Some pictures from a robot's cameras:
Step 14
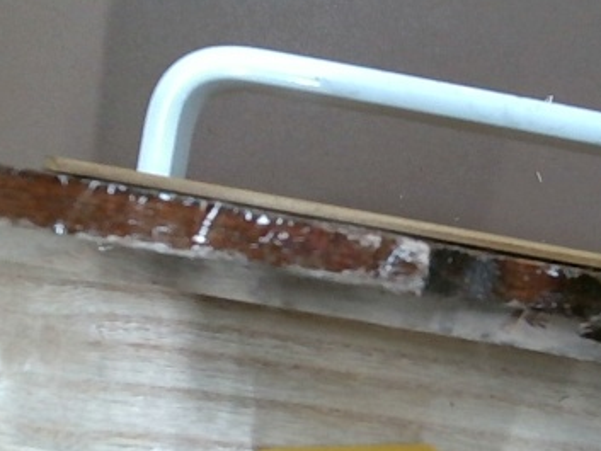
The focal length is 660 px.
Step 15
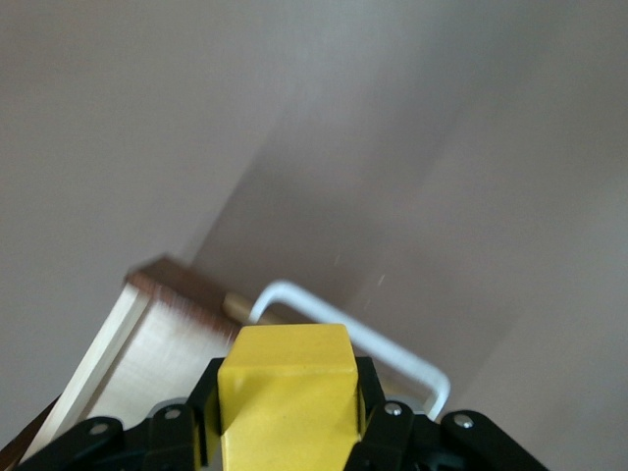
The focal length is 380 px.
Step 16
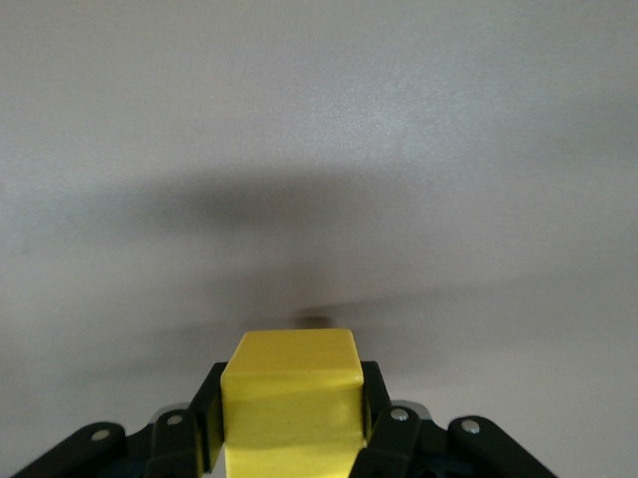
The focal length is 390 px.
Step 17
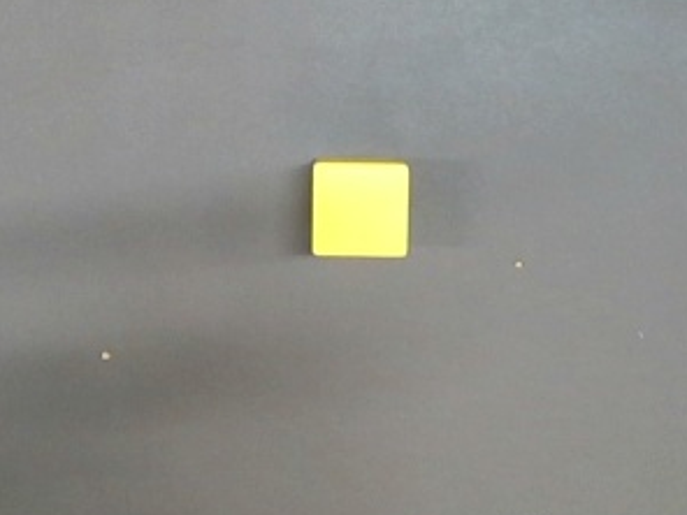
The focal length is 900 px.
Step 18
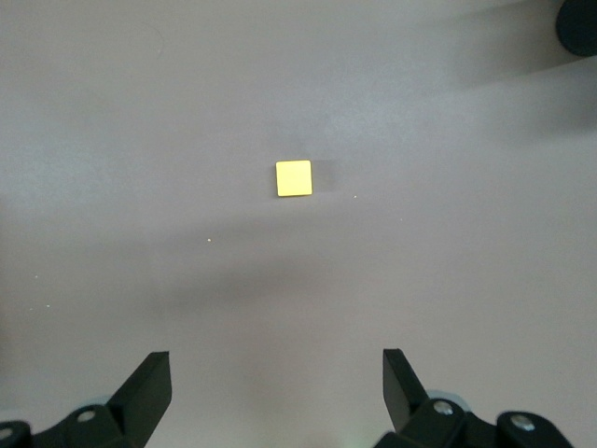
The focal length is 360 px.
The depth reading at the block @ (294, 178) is 20.7 inches.
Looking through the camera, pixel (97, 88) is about 21.8 inches away.
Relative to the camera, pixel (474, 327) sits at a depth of 23.5 inches.
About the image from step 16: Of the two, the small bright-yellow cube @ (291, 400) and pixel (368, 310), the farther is pixel (368, 310).
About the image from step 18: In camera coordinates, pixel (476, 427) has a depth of 4.0 inches.
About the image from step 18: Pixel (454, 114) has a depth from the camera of 21.2 inches.
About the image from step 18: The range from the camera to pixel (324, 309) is 23.7 inches.
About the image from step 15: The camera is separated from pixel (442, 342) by 17.3 inches.
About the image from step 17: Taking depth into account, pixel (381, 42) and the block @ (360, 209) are 3.9 inches apart.
